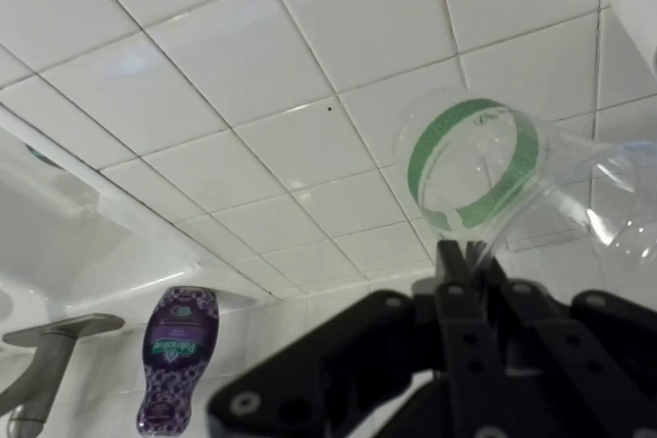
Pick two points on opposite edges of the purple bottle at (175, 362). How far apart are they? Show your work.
Actual size ≈ 9.1 cm
Opposite edges: (143, 355), (205, 369)
Size in pixels = √((205 - 143)² + (369 - 355)²) = 64 px
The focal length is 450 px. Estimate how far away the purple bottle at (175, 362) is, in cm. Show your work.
Distance from the camera = focal length × actual size / size in pixels = 450 × 9.1 / 64 = 64.0 cm
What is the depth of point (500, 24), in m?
0.356
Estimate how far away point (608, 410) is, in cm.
7.5
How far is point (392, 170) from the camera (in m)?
0.501
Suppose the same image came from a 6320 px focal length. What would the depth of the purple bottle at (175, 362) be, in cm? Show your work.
Distance from the camera = focal length × actual size / size in pixels = 6320 × 9.1 / 64 = 898.6 cm
